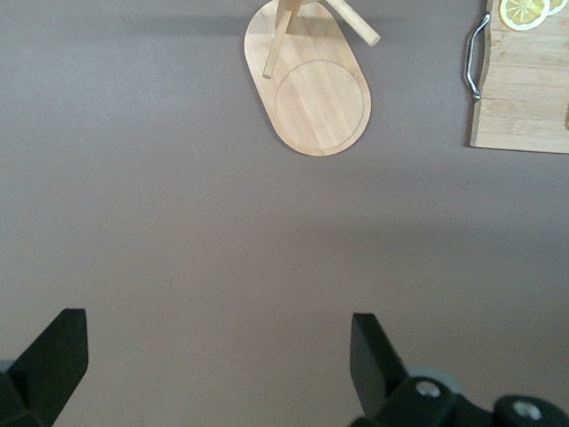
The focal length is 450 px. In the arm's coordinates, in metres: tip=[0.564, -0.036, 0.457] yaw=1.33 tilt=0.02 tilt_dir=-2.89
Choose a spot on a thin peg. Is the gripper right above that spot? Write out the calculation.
Thin peg: pixel (354, 20)
Spot straight below the gripper: (244, 187)
Error right in the picture ~ 0.092 m
Error up in the picture ~ 0.158 m
Picture right, in the arm's axes = (cos(yaw), sin(yaw)) = (cos(1.33), sin(1.33)) = (0.238, 0.971)
Picture up, in the arm's axes = (-sin(yaw), cos(yaw)) = (-0.971, 0.238)
Move = error right * picture right + error up * picture up = 0.092 * (0.238, 0.971) + 0.158 * (-0.971, 0.238) = (-0.132, 0.127) m
Target = tip + move = (0.564, -0.036) + (-0.132, 0.127) = (0.432, 0.091) m
Length of the move = sqrt((-0.132)**2 + 0.127**2) = 0.183 m
Lined up (within 0.02 m)? 0.183 >= 0.02, so no
